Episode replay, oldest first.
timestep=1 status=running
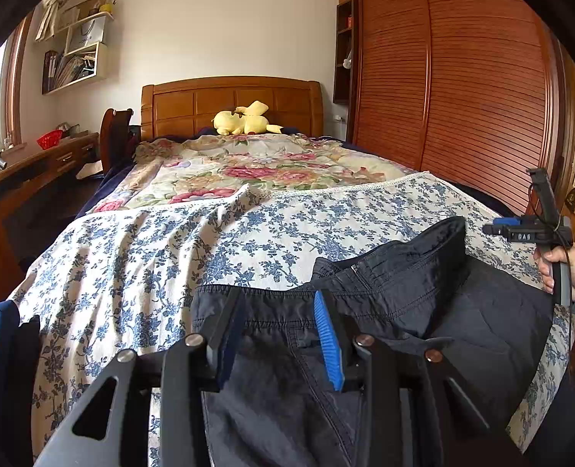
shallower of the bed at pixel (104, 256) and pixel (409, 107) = The bed at pixel (104, 256)
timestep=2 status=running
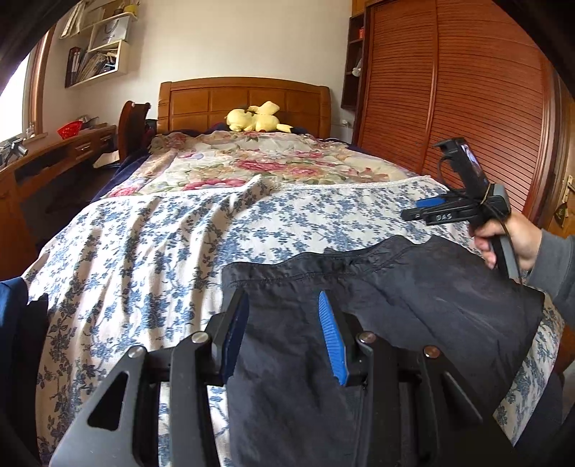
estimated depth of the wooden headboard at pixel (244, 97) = 145 cm
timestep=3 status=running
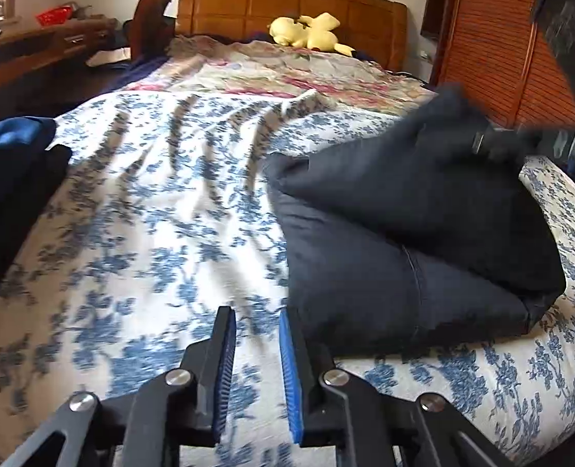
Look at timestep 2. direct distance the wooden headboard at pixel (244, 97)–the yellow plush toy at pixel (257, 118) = 27 cm
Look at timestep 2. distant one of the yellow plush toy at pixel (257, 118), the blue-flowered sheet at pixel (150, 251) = The yellow plush toy
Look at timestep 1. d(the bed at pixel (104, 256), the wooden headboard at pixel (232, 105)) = 154 cm
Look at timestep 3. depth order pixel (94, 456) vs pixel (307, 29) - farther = Pixel (307, 29)
